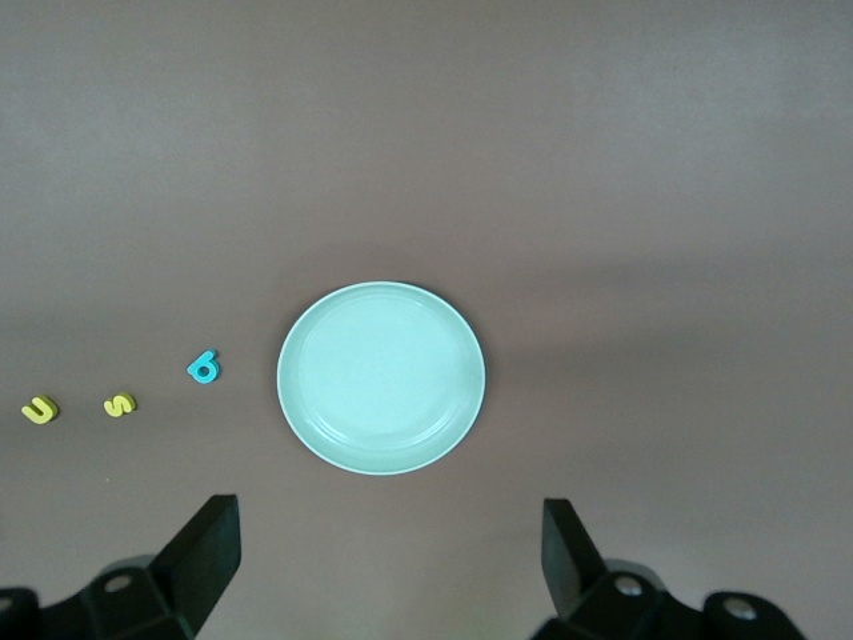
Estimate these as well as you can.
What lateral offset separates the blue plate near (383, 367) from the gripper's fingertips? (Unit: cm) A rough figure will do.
3 cm left
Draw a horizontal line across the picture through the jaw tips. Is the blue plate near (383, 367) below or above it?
above
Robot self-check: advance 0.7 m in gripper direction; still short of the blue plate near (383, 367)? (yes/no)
no
